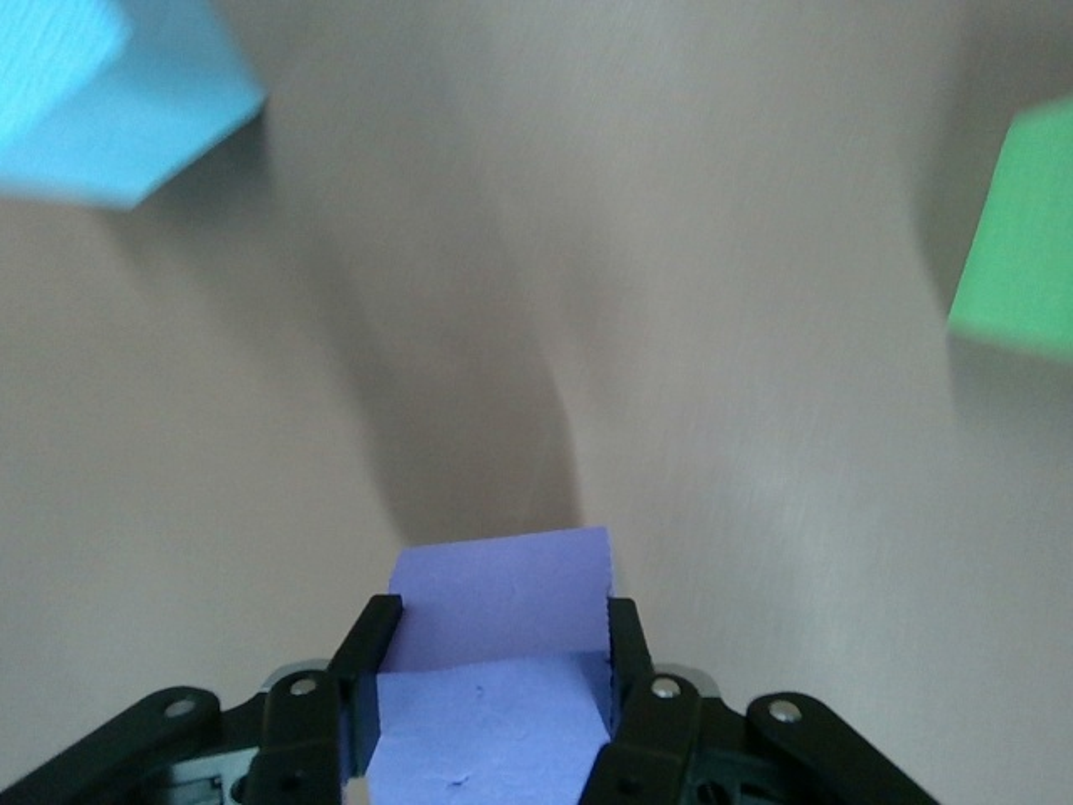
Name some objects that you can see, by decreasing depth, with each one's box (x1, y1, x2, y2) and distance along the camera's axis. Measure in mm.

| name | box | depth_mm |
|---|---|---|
| green block | [949, 99, 1073, 359] | 172 |
| blue block | [0, 0, 265, 208] | 159 |
| blue block | [369, 528, 612, 805] | 132 |

